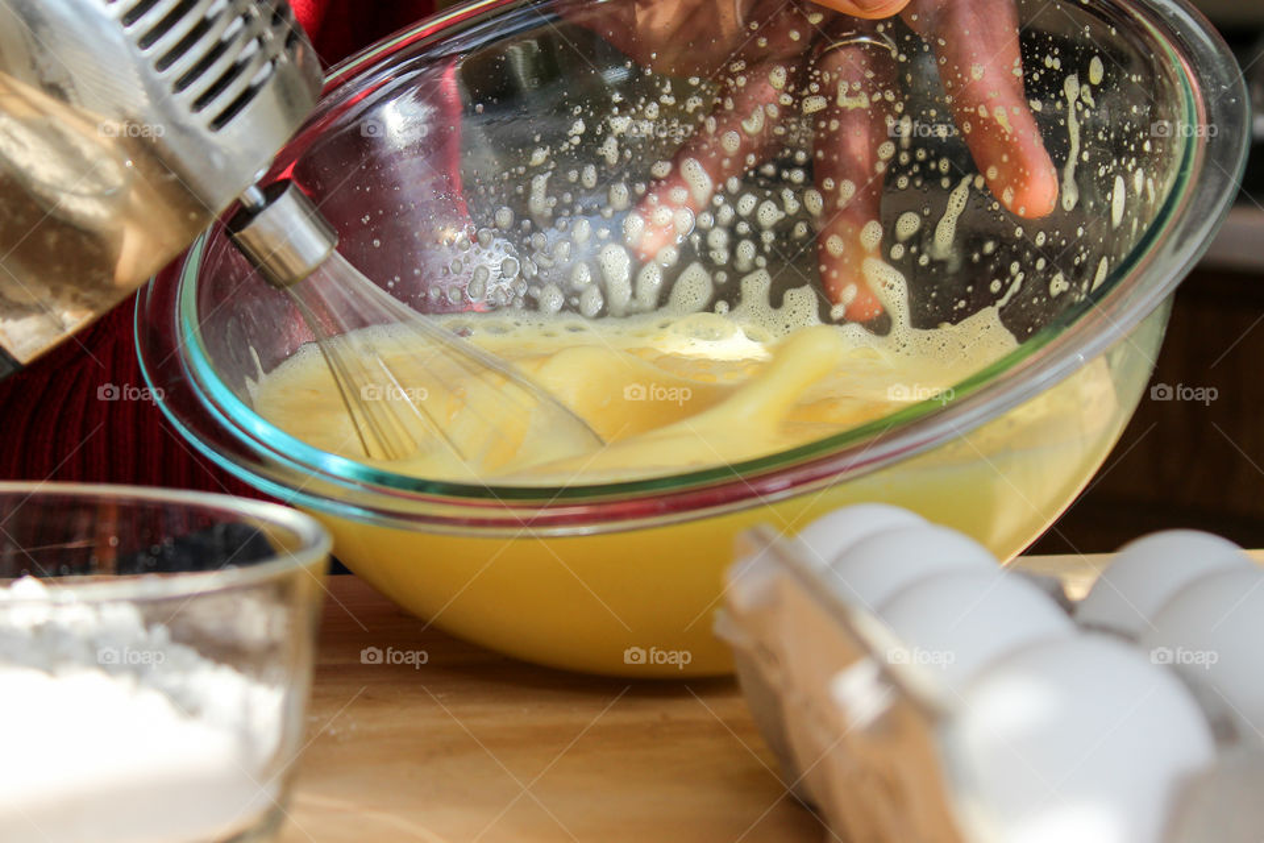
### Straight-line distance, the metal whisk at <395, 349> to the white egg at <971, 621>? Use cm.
28.4 centimeters.

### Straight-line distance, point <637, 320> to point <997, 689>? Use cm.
32.0 centimeters.

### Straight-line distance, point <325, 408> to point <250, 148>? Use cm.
12.4 centimeters.

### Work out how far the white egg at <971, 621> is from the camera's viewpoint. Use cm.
43.3 centimeters.

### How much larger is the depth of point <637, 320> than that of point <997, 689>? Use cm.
29.6 centimeters.

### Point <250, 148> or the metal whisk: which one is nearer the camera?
Point <250, 148>.

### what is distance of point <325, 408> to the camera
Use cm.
63.0 centimeters.

